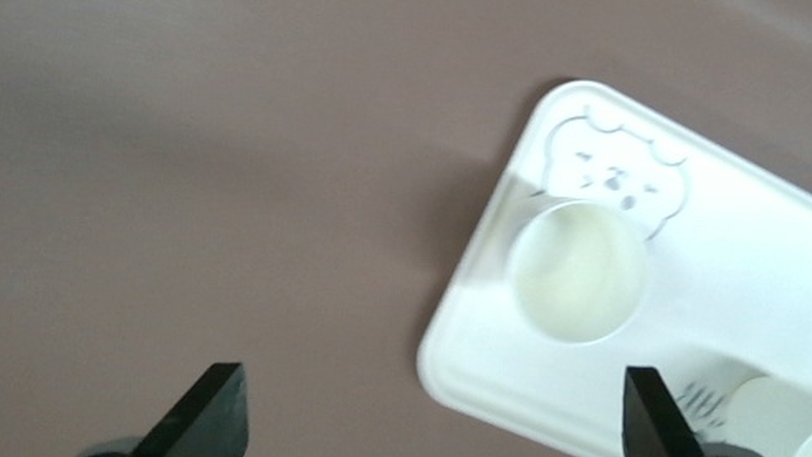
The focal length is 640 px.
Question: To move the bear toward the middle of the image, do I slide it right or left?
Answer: left

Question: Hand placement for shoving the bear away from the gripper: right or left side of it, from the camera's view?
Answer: left

